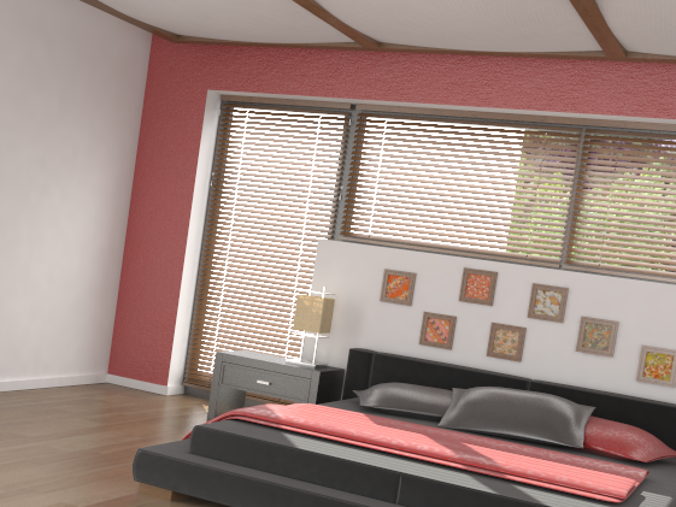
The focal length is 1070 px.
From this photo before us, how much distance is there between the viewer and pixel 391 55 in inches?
267

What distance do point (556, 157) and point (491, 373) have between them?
4.55 feet

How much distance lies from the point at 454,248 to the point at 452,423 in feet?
5.00

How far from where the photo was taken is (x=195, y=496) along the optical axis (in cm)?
425

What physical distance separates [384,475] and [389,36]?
2.89 meters

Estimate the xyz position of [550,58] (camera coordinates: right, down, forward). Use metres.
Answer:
(1.17, -1.08, 6.21)

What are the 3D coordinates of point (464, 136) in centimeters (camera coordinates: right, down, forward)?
(78, -72, 682)

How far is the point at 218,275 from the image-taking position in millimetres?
7328

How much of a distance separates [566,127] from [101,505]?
379 centimetres

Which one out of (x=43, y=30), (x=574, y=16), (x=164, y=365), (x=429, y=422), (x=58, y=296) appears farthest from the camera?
(x=164, y=365)

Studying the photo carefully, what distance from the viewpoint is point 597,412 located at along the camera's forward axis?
5.91 metres

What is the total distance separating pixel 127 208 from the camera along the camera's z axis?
24.3ft

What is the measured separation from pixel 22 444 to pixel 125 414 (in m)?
1.30

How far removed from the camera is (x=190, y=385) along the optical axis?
7349mm

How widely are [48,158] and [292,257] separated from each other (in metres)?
1.72

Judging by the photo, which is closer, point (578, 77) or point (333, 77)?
point (578, 77)

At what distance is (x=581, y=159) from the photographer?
6501 millimetres

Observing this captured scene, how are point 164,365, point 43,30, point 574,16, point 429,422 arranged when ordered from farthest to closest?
point 164,365 > point 43,30 > point 429,422 > point 574,16

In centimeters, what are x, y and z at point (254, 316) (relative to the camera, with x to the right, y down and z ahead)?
(-56, 42, 722)

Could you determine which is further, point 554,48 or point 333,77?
point 333,77

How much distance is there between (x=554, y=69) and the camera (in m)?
6.40

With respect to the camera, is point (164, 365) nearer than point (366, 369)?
No

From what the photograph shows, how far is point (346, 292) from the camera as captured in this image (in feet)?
21.9
